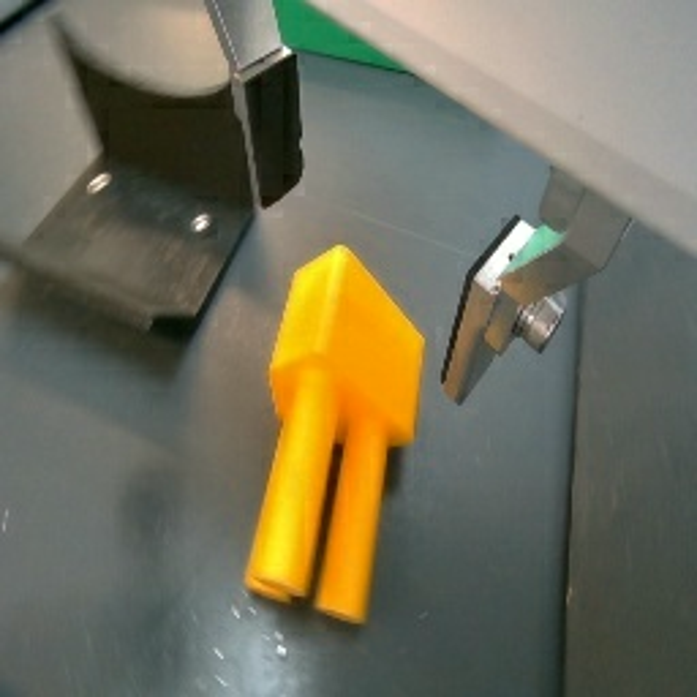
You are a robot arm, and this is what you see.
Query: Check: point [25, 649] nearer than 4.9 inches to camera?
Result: no
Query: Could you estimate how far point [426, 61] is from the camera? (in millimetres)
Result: approx. 74 millimetres
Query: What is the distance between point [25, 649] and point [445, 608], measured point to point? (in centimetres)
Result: approx. 17.2 centimetres
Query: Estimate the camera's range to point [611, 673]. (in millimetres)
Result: approx. 154 millimetres
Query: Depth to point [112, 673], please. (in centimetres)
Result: approx. 16.7 centimetres
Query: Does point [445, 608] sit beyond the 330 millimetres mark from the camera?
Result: no
